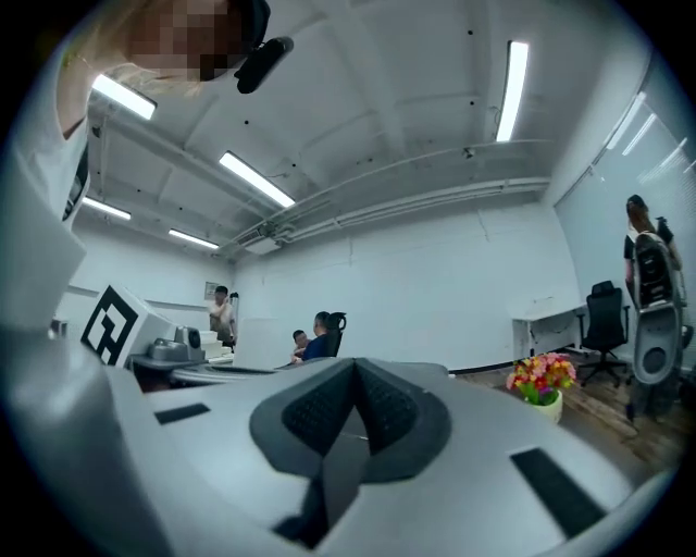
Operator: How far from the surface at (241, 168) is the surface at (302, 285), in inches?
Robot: About 97.7 in
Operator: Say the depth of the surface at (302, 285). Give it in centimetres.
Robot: About 348.5 cm
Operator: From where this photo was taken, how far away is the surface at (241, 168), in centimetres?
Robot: About 149.0 cm
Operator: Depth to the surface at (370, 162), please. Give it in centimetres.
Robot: About 263.8 cm
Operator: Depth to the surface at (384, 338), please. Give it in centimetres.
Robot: About 261.4 cm
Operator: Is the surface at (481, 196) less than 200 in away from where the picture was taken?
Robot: Yes
